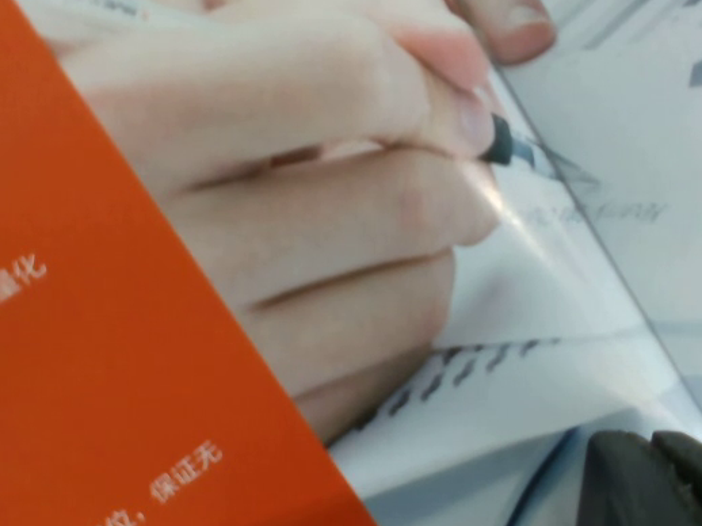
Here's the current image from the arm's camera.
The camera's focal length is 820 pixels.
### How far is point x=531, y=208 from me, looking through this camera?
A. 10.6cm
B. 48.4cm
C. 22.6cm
A

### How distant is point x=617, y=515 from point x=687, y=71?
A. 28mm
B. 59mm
B

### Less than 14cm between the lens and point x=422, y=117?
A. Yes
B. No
A

